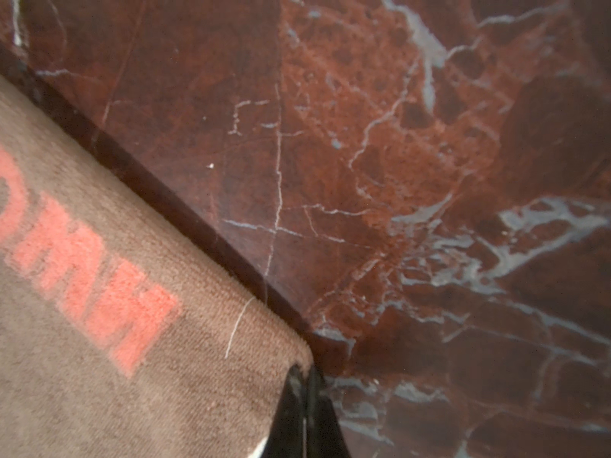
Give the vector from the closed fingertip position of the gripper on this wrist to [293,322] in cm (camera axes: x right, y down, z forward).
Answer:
(-0.2, -1.8, 0.2)

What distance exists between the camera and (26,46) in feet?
0.315

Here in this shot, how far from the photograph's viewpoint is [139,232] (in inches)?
3.69

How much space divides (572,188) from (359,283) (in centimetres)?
7.0

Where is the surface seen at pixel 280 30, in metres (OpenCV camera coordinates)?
(-0.008, -0.061, 0.085)

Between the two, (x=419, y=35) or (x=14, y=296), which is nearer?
(x=419, y=35)

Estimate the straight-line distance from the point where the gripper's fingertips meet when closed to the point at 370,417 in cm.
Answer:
3.1

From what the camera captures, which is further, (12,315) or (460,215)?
(12,315)

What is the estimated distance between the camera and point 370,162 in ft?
0.284

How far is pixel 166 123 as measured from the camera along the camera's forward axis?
0.093 meters

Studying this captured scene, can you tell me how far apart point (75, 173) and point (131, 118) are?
0.093 ft

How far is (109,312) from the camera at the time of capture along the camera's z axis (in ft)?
0.324

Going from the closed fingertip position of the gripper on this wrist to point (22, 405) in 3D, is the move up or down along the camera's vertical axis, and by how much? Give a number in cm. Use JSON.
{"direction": "down", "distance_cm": 2.1}

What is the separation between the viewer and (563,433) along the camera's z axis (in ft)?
0.292

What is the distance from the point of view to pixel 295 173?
0.090 meters

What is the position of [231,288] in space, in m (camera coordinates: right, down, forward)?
(-0.027, 0.021, 0.094)

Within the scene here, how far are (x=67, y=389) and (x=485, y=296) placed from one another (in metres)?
0.166

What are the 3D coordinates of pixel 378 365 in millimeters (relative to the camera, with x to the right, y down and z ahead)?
(26, 46, 94)

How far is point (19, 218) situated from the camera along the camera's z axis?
0.099 m

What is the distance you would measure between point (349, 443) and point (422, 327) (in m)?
0.052

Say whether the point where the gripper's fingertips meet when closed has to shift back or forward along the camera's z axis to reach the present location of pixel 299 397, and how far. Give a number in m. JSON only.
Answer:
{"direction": "back", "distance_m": 0.017}

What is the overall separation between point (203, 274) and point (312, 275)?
0.040 meters

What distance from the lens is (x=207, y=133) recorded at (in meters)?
0.092

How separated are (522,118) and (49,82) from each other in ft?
0.542
